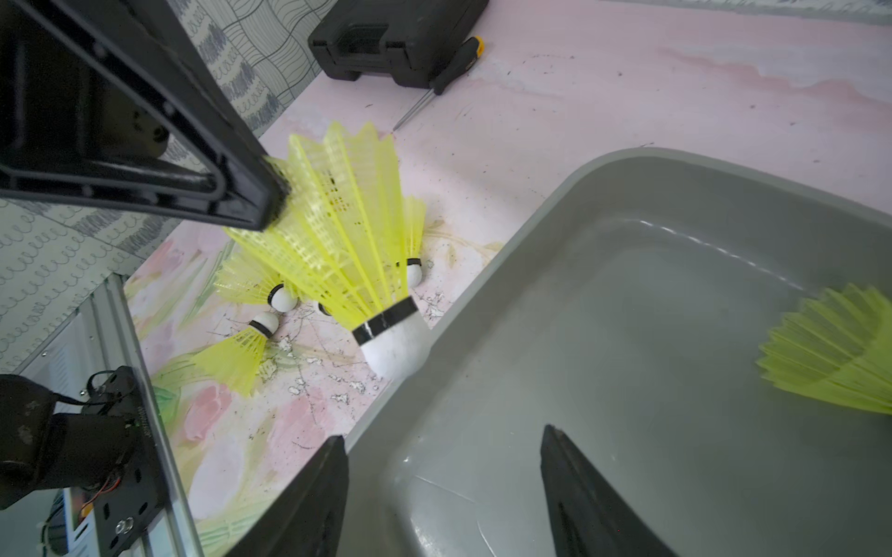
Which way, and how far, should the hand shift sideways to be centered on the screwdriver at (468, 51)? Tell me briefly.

For the screwdriver at (468, 51): 3.1 cm to the right.

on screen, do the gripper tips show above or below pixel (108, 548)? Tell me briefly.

The gripper tips appear above pixel (108, 548) in the photo.

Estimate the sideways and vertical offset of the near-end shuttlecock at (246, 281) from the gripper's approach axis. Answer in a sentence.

In the gripper's frame, pointing the fingers straight at the near-end shuttlecock at (246, 281) calls for a shift of 21.6 cm to the left and 7.2 cm down.

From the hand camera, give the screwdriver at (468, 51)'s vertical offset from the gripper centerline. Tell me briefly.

Estimate: 14.7 cm up.

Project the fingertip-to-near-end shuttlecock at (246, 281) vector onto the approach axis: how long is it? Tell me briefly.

23.6 cm in the pointing direction.

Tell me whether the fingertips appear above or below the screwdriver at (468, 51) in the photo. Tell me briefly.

The fingertips appear below the screwdriver at (468, 51) in the photo.

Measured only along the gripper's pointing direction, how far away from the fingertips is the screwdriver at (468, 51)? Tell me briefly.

Around 42.1 cm forward.

